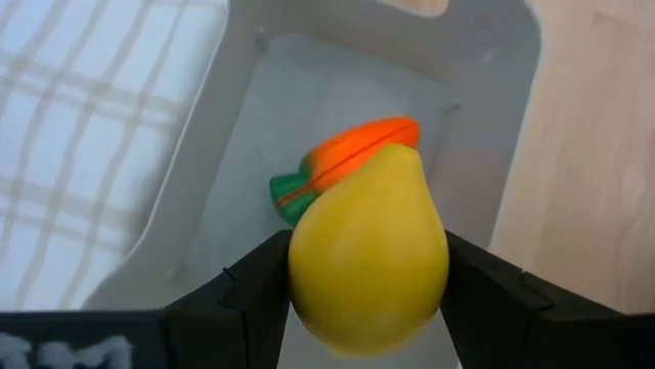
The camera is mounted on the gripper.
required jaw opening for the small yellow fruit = 3.9 centimeters
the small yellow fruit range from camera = 7.2 centimeters
